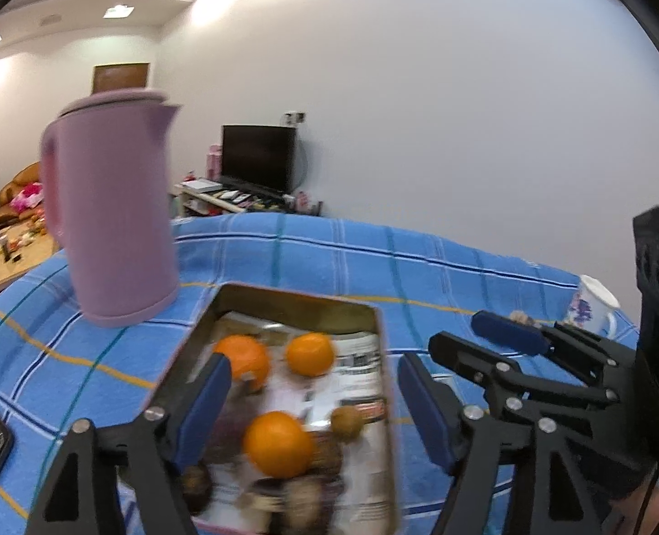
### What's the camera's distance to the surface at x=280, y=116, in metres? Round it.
Approx. 1.72 metres

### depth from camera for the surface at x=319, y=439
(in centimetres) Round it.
Approx. 15 centimetres

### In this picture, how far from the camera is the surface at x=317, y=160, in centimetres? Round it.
Approx. 166 centimetres

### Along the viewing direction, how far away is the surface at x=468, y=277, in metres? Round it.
Approx. 0.38 metres

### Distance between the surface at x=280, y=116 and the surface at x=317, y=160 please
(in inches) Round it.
Approx. 19 inches

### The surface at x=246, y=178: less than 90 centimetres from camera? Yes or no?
No

